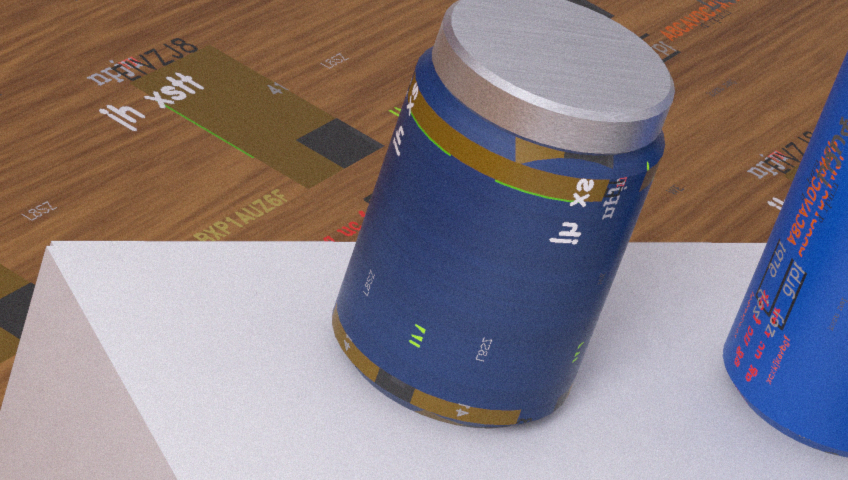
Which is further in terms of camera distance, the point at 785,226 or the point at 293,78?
the point at 293,78

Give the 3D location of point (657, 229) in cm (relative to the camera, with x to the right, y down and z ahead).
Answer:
(13.1, -0.6, 175.1)

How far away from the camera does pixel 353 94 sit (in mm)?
1779

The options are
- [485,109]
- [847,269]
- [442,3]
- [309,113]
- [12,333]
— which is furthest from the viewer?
[442,3]

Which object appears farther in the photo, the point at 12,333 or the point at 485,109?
the point at 12,333

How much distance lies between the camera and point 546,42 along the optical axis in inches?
36.64

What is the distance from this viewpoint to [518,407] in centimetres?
95.4

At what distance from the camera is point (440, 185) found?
0.919 m

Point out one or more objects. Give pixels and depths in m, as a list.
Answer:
- jar [503, 210]: 0.913 m

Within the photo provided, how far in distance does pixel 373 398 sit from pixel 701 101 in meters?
0.973

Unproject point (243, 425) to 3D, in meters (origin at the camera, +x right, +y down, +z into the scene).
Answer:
(-0.054, 0.055, 0.925)

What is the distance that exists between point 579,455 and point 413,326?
7.0 cm

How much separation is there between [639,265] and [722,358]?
0.176ft

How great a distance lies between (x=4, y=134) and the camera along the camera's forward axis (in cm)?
162.8

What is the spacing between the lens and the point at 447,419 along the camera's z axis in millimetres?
954

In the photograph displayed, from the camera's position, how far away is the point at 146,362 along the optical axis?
0.938 meters

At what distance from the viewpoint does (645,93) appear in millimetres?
922

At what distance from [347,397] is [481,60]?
11.8 centimetres
